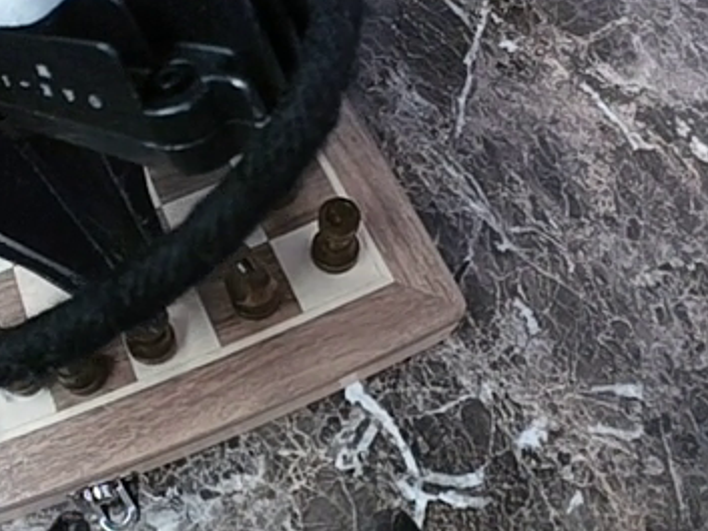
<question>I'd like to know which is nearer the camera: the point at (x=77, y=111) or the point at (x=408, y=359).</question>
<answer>Pretty sure it's the point at (x=77, y=111).</answer>
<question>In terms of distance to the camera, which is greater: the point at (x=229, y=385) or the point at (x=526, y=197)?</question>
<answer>The point at (x=526, y=197) is farther.</answer>
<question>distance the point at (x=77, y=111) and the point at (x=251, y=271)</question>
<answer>~4.8 inches</answer>
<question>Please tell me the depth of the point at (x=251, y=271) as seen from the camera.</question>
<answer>Roughly 8.0 inches from the viewpoint.</answer>
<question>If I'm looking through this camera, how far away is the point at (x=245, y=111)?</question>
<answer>About 3.1 inches.</answer>
